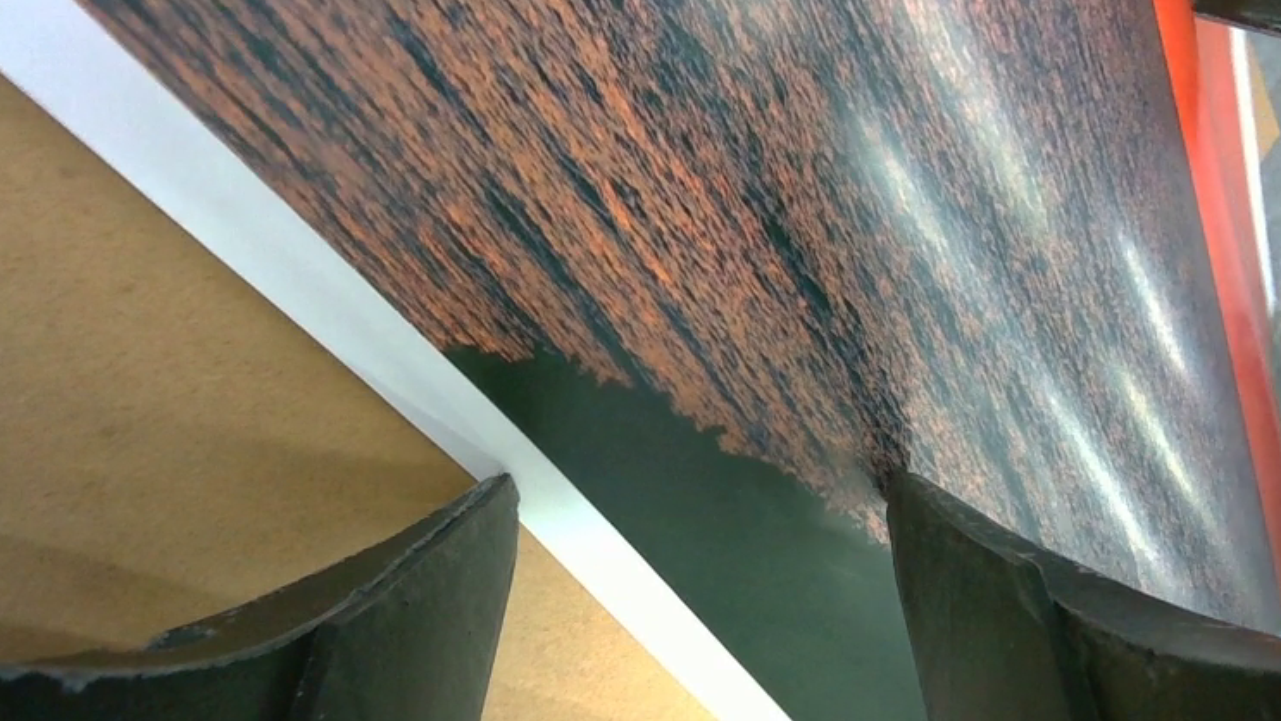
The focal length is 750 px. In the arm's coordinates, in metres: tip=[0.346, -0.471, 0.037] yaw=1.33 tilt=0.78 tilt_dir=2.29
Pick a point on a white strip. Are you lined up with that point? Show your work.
White strip: at (37, 38)
Spot straight below the gripper: (656, 458)
Offset right in the picture ≈ -0.092 m
Offset up in the picture ≈ 0.076 m
Picture right, in the arm's axes = (cos(yaw), sin(yaw)) = (cos(1.33), sin(1.33)) = (0.238, 0.971)
Picture up, in the arm's axes = (-sin(yaw), cos(yaw)) = (-0.971, 0.238)
Move = offset right · picture right + offset up · picture up = -0.092 · (0.238, 0.971) + 0.076 · (-0.971, 0.238) = (-0.096, -0.071) m
Target = tip + move = (0.346, -0.471) + (-0.096, -0.071) = (0.250, -0.542) m
Distance to move = √((-0.096)² + (-0.071)²) = 0.119 m
Lined up (within 0.02 m)? 0.119 ≥ 0.02, so no
